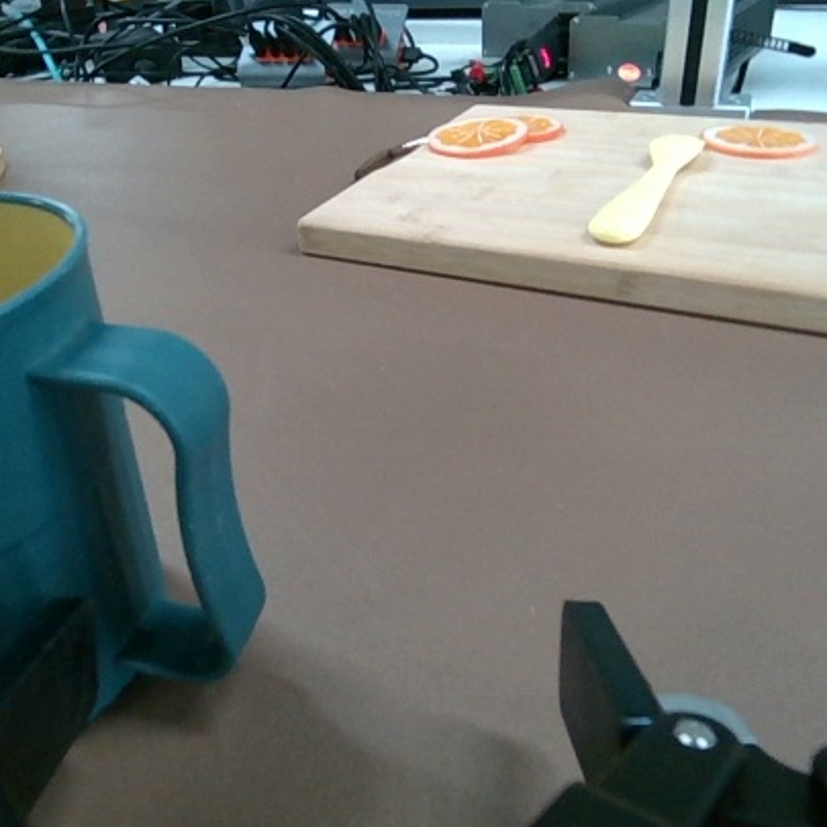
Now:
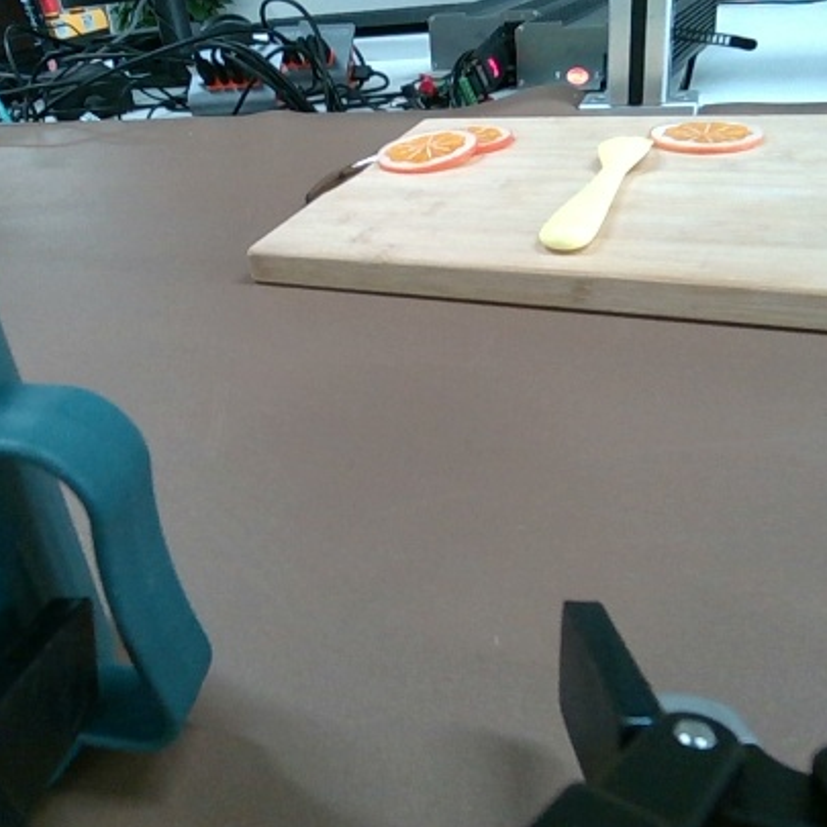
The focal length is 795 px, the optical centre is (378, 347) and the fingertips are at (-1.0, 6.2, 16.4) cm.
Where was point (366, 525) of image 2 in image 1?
[407, 493]
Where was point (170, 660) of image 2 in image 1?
[231, 598]
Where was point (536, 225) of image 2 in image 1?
[584, 217]
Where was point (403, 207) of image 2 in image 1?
[452, 190]
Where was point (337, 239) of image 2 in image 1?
[387, 217]
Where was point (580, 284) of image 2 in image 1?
[626, 278]
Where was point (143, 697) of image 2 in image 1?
[201, 632]
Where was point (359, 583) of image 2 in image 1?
[399, 546]
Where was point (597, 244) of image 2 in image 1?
[645, 239]
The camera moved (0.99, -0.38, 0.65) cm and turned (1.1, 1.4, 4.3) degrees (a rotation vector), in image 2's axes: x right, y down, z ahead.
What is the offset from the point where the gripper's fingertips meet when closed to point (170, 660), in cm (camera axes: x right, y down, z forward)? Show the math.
In image 1: (231, 598)
Lens distortion: small
With the camera's turn undone = (231, 598) rotated by (-1.1, -1.4, -4.3) degrees = (230, 627)
Shift in x = 230 - 170 = 60 px
Pixels from centre = 230 - 378 = -148 px
Depth = (focal length · move right - pixels from centre · move ahead) / shift = (795 · 0.99 - (-148) · 0.65) / 60 = (787.05 - (-96.2)) / 60 = 883.25 / 60 = 14.7 cm
Right of the camera = (x - centre x) · depth / focal length = (170 - 378) · 14.7 / 795 = -3.8 cm
Down from the camera = (y - centre y) · depth / focal length = (660 - 347) · 14.7 / 795 = 5.8 cm
From the fingertips = (right, down, depth) - fingertips = (-3.8, 5.8, 14.7) - (-1.0, 6.2, 16.4) = (-2.8, -0.4, -1.7) cm
Between the fingers? maybe
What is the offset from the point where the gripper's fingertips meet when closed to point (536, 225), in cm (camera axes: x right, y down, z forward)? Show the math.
In image 1: (584, 217)
Lens distortion: small, but the point shifts too little to triangulate reliably
Estimated depth ≈ 35.4 cm
Right of the camera = (x - centre x) · depth / focal length = (536 - 378) · 35.4 / 795 = 7.0 cm
Down from the camera = (y - centre y) · depth / focal length = (225 - 347) · 35.4 / 795 = -5.4 cm
From the fingertips = (right, down, depth) - fingertips = (7.0, -5.4, 35.4) - (-1.0, 6.2, 16.4) = (8.0, -11.6, 19.0) cm
Between the fingers? no
